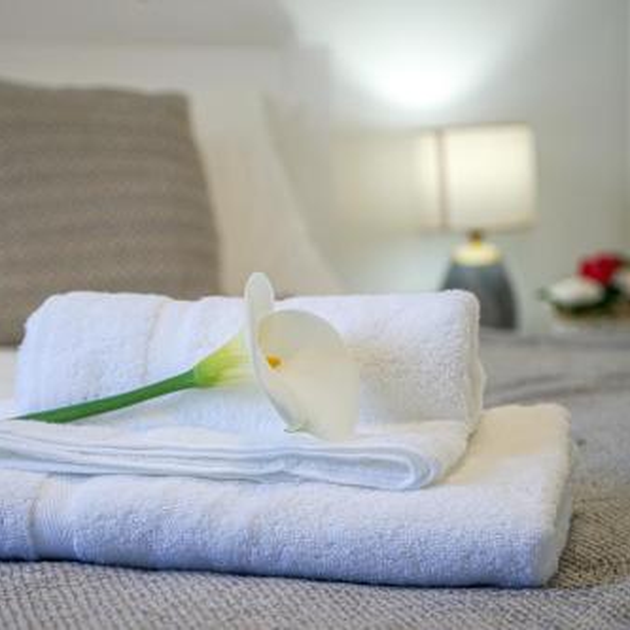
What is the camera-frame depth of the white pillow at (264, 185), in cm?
198.3
